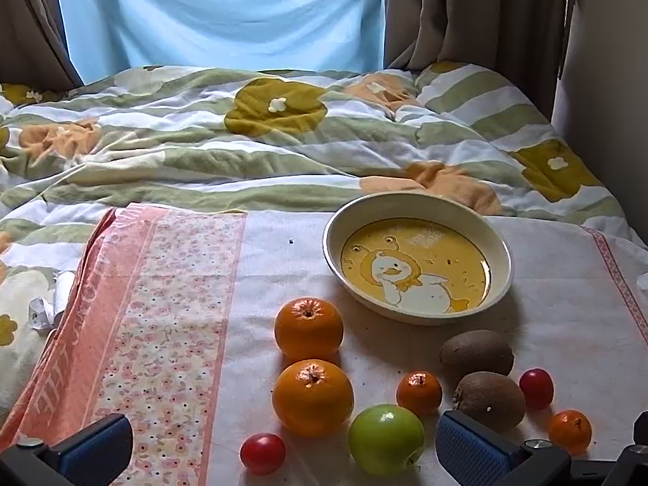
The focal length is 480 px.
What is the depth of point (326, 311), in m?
0.401
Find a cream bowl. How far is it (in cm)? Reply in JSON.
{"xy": [501, 244], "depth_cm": 47.0}
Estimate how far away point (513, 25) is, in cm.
119.3
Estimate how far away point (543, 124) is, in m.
1.045
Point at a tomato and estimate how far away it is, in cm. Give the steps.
Pixel: (263, 453)
Edges: (238, 454), (286, 454)
Size in pixels = 286 − 238 = 48 px
True size ≈ 3.5 cm
Depth = focal length × true size ÷ size in pixels = 480 × 3.5 ÷ 48 = 35.0 cm
